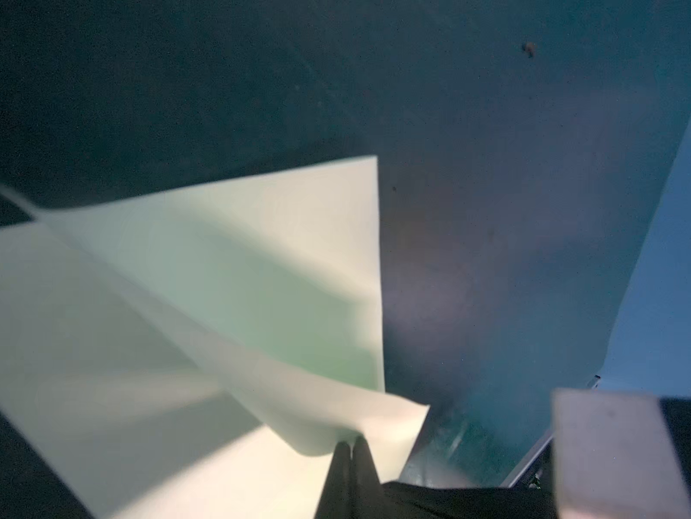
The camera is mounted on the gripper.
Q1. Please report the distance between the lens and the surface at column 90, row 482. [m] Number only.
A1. 0.071

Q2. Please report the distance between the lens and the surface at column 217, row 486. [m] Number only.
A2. 0.093

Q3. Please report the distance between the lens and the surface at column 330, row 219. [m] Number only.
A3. 0.090

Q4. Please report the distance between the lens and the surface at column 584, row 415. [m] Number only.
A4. 0.066

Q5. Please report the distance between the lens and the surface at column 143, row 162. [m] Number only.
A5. 0.062

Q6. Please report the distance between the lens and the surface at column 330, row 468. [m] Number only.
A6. 0.076

